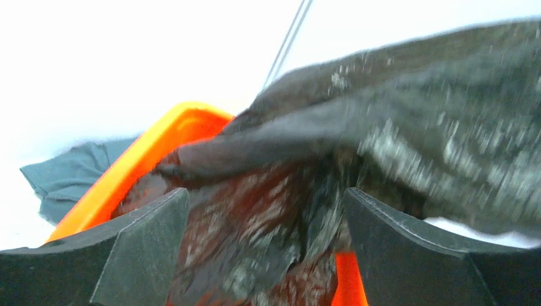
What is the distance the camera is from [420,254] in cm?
7.4

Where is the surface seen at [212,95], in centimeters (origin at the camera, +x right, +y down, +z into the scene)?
(-19.6, -19.7, 89.8)

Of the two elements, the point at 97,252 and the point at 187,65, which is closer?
the point at 97,252

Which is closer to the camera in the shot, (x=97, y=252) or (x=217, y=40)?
(x=97, y=252)

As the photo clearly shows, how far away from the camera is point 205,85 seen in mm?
840

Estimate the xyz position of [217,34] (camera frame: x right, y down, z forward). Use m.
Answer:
(-0.145, -0.326, 0.734)

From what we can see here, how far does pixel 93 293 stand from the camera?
0.067m

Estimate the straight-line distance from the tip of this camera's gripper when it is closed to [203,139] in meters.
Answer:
0.309

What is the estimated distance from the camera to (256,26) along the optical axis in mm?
806

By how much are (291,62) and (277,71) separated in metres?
0.070

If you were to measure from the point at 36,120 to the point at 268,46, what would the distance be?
0.658 metres

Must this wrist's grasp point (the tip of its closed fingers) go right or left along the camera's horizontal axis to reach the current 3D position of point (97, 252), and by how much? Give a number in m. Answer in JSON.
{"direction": "left", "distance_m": 0.042}

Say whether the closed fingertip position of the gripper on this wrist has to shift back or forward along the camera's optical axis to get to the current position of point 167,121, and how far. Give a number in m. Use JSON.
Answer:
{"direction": "forward", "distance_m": 0.201}

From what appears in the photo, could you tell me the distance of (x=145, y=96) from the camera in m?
0.721

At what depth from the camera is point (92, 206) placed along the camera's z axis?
9.35 inches

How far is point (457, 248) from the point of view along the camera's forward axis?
0.064 m

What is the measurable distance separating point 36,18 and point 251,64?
0.574 metres

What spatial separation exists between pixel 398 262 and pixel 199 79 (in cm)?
80.6

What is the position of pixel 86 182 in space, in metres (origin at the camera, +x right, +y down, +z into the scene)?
(-0.407, 0.059, 0.596)

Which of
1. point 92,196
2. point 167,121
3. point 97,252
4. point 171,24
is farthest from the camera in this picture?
point 171,24

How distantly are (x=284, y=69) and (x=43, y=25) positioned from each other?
0.677 metres

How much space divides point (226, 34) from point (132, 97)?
0.990 feet

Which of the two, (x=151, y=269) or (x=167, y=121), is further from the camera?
(x=167, y=121)

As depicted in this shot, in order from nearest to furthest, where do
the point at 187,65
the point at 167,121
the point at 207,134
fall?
the point at 167,121, the point at 207,134, the point at 187,65

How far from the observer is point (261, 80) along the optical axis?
1.024 metres

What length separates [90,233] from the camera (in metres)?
0.084

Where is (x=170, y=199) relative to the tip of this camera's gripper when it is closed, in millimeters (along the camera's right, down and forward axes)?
(-43, 1, -28)
